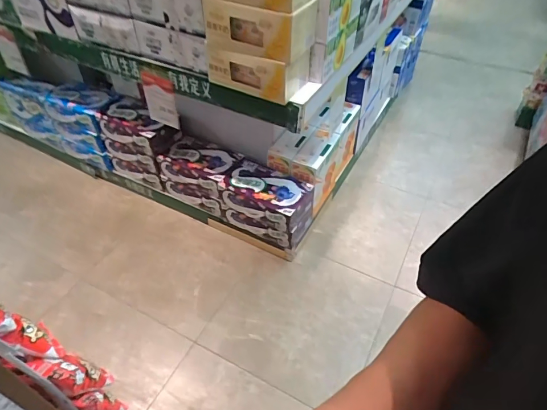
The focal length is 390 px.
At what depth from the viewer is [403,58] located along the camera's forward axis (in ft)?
6.94

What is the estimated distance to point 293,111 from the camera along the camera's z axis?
1.16m

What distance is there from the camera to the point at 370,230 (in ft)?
5.91

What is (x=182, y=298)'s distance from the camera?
1.56m

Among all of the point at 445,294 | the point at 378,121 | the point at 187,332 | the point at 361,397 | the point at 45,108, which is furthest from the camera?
the point at 378,121

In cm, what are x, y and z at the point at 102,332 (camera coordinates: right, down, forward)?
(-67.3, 50.2, 152.9)

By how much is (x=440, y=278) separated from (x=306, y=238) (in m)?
1.37

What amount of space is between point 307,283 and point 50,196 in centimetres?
136.7

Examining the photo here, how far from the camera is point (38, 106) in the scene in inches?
71.89

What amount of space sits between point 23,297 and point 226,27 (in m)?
1.34

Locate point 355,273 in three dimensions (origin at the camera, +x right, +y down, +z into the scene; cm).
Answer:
(35.1, 29.1, 166.2)

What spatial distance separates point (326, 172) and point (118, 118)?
912 mm

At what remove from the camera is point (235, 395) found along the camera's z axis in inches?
52.62

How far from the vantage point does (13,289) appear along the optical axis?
156.9cm

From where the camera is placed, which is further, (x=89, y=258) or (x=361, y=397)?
(x=89, y=258)

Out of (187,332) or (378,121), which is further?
(378,121)

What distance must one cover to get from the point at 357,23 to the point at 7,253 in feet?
5.34

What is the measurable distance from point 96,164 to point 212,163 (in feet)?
2.15

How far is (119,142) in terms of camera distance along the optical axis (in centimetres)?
170.7

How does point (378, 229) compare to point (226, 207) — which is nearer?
point (226, 207)

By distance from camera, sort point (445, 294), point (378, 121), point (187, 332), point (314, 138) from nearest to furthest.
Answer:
point (445, 294) → point (187, 332) → point (314, 138) → point (378, 121)

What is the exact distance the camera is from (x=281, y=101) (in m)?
1.14

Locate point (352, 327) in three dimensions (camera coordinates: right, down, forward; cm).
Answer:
(30.1, 46.5, 147.4)
